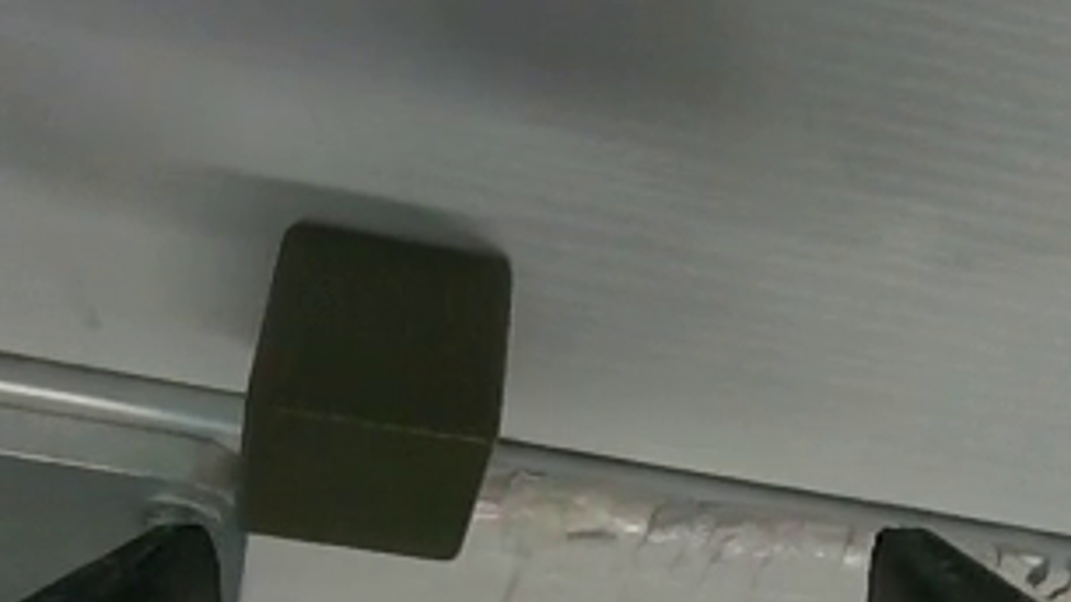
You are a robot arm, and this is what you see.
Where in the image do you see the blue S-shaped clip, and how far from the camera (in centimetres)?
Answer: no blue S-shaped clip in view
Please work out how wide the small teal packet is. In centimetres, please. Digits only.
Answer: not in view
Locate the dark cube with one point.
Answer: (376, 390)
